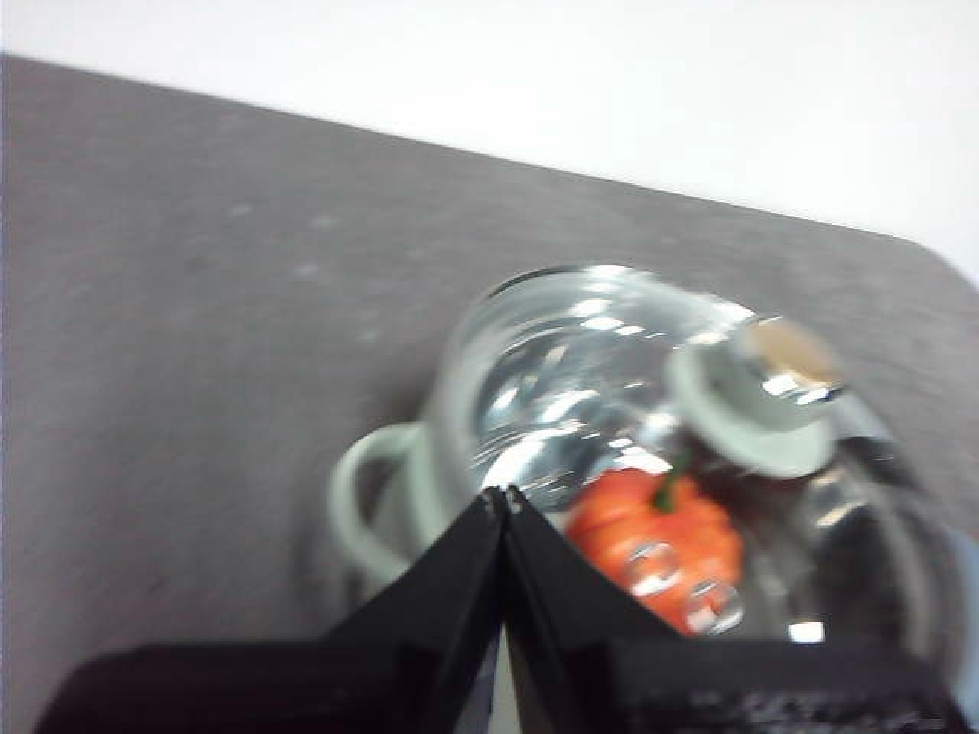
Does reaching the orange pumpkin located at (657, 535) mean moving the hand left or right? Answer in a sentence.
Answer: With respect to the fingers, the orange pumpkin located at (657, 535) is located on the right.
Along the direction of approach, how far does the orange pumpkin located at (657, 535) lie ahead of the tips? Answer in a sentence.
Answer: The orange pumpkin located at (657, 535) lies ahead of the gripper tips, along the gripper axis, by 5.5 in.
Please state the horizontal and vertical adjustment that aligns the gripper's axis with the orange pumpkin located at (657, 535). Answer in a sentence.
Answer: Move the gripper 2.6 in to the right and 4.0 in down.
